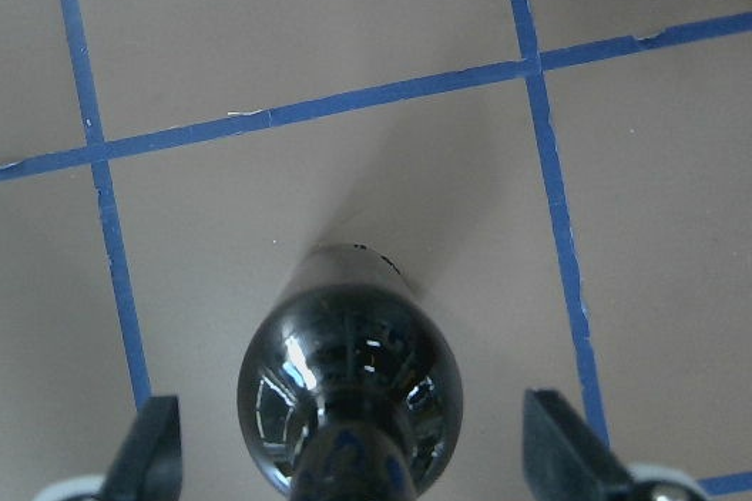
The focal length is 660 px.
Along the gripper's axis, how far is the bottle at (348, 379) ahead of the jaws (inches)? Leave out the unit.
1
